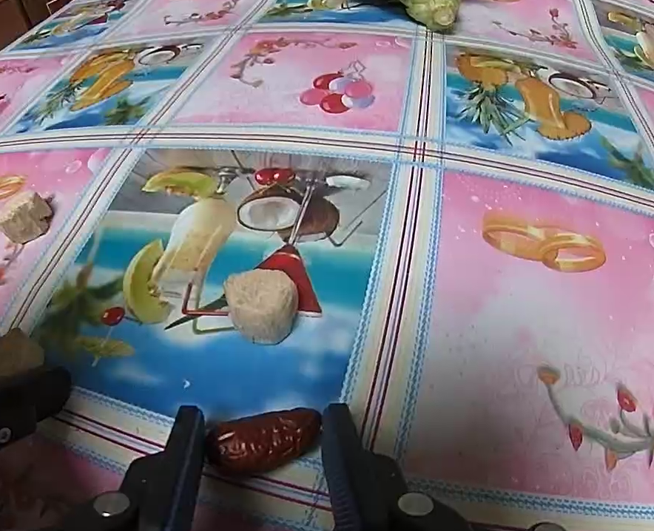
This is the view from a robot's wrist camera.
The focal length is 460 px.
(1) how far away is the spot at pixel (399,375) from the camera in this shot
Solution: roughly 13.5 cm
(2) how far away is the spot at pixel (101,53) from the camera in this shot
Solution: roughly 32.4 cm
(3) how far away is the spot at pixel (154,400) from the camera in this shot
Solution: roughly 13.2 cm
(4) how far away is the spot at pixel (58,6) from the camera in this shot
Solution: roughly 107.7 cm
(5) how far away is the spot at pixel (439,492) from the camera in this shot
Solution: roughly 11.2 cm
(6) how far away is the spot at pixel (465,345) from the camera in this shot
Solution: roughly 14.0 cm
